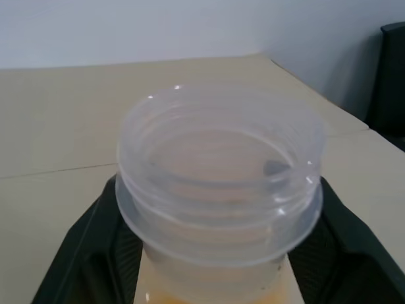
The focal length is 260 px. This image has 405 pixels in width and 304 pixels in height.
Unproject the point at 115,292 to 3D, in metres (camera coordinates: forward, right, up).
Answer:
(0.063, -0.021, -0.034)

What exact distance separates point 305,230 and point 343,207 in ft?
0.040

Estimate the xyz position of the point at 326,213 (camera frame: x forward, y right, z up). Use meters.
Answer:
(0.066, 0.031, -0.016)

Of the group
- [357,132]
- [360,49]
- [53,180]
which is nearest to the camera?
[53,180]

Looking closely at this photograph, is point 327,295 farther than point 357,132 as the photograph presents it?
No

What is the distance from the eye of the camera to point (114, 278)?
0.198 ft

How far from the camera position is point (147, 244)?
65 millimetres

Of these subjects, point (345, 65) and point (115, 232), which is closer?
point (115, 232)

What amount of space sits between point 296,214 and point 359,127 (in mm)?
347

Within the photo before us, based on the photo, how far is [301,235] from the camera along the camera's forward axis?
0.220ft

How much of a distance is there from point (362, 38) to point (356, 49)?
0.106 feet

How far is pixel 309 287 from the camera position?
7.1 centimetres

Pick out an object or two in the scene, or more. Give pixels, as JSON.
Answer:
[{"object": "flask", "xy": [219, 191]}]

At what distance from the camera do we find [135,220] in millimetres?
64

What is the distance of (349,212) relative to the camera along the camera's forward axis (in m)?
0.068

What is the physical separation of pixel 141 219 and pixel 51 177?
0.232m

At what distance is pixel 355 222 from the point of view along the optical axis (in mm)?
66

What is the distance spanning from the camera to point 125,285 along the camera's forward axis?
2.56 inches
